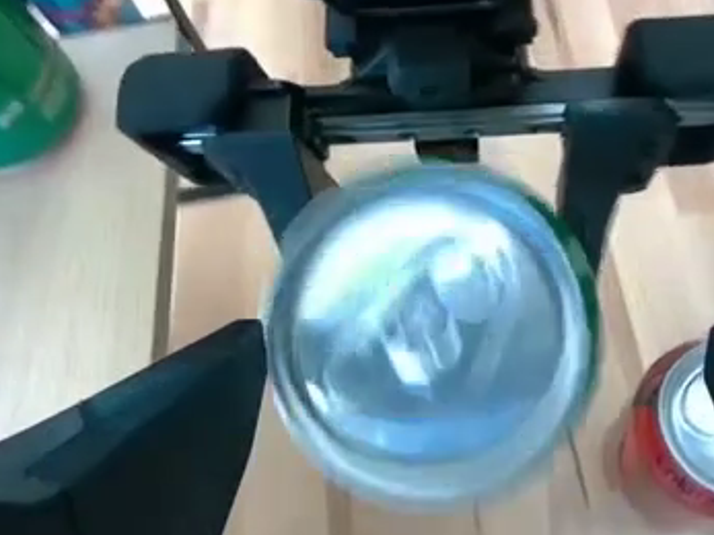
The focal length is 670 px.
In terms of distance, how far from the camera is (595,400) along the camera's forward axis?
34.4cm

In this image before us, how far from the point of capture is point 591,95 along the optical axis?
0.605 ft

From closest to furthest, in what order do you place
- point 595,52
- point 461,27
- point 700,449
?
1. point 461,27
2. point 700,449
3. point 595,52

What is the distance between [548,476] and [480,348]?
24.7 cm

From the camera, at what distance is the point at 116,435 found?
7.1cm

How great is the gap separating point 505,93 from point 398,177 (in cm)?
7.9

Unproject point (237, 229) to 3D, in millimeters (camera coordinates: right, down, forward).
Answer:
(-74, -25, 433)

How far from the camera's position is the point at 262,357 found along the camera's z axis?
0.107 metres

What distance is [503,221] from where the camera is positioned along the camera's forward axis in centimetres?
11.9

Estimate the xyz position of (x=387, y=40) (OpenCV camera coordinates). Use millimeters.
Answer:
(9, -63, 181)

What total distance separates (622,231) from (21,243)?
1.000ft

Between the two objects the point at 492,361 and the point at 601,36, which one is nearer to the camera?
the point at 492,361

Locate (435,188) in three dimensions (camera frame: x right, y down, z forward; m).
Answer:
(0.015, -0.015, 0.122)

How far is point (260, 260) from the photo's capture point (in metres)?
0.421

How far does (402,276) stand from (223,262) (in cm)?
31.7

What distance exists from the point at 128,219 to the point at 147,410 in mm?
208

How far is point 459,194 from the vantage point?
4.77 inches

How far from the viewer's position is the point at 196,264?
0.429 metres

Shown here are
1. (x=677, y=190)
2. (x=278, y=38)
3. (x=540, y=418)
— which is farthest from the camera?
(x=278, y=38)

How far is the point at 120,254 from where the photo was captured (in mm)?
265

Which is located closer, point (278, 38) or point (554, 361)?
point (554, 361)

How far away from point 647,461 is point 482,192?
0.164 m

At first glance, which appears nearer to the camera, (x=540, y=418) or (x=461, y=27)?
(x=540, y=418)
